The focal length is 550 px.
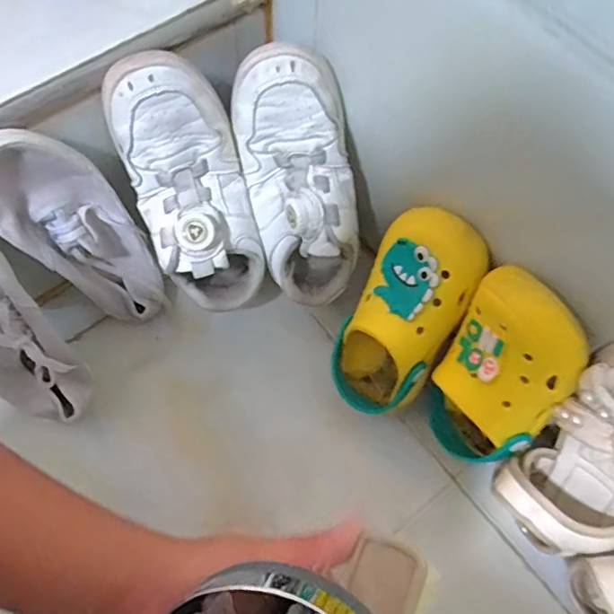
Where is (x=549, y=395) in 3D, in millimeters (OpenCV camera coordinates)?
(157, 57, 356)

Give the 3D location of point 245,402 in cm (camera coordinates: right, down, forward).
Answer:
(-5.4, 8.5, 48.6)

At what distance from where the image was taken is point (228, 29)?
40.5 centimetres

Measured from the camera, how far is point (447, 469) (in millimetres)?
456

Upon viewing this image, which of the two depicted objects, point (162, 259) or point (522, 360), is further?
point (162, 259)

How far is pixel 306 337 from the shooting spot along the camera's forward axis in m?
0.494

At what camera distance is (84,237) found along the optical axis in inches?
16.03

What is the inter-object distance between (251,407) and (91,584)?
0.245 m

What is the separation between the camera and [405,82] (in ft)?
1.209

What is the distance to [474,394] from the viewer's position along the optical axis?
14.98 inches

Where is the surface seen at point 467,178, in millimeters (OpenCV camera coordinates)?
(108, -87, 371)

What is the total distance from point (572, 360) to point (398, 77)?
216 mm

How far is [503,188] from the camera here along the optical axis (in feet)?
1.162

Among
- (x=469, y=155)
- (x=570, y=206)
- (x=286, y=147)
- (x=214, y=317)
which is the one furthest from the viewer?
(x=214, y=317)

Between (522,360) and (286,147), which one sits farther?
(286,147)

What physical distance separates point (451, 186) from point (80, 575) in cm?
31.9

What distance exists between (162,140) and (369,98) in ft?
0.494

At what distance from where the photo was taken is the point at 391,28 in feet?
1.140

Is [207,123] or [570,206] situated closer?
[570,206]

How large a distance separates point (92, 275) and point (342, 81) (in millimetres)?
248

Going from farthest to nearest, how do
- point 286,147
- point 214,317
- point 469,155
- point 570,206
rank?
point 214,317, point 286,147, point 469,155, point 570,206

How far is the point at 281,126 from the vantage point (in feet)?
1.284

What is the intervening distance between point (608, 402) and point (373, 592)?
166mm
